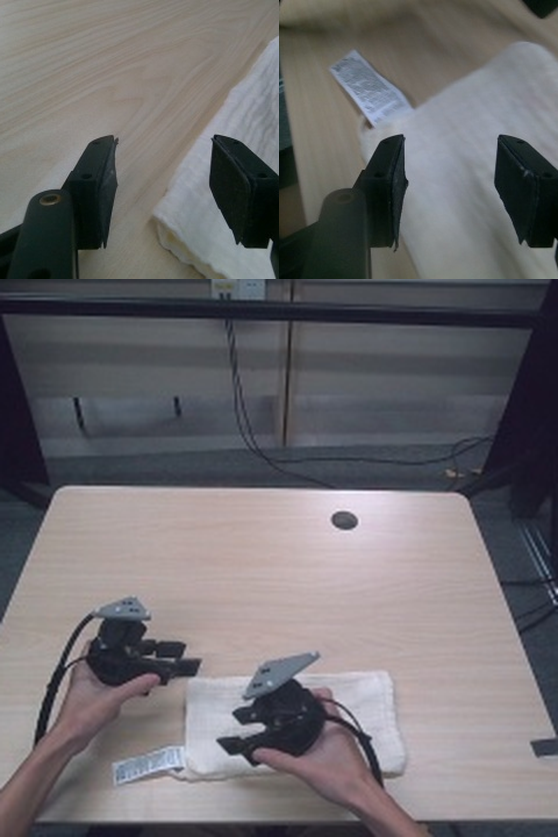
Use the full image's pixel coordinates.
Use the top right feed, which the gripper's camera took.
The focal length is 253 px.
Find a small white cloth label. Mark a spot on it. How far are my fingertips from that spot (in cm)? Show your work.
Where the fingertips would meet: at (448, 158), depth ≈ 11.2 cm
Small white cloth label: at (369, 97), depth ≈ 18.8 cm
Ahead = object depth - fingertip depth = 18.8 - 11.2 = 7.6 cm
Right of the fingertips ≈ -5.3 cm
Down from the fingertips ≈ -4.0 cm
Straight-line distance = sqrt(ahead^2 + right^2 + down^2) = sqrt(7.6^2 + (-5.3)^2 + (-4.0)^2) = 10.1 cm
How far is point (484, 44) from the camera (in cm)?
19.3
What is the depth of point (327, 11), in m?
0.25
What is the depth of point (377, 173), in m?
0.07
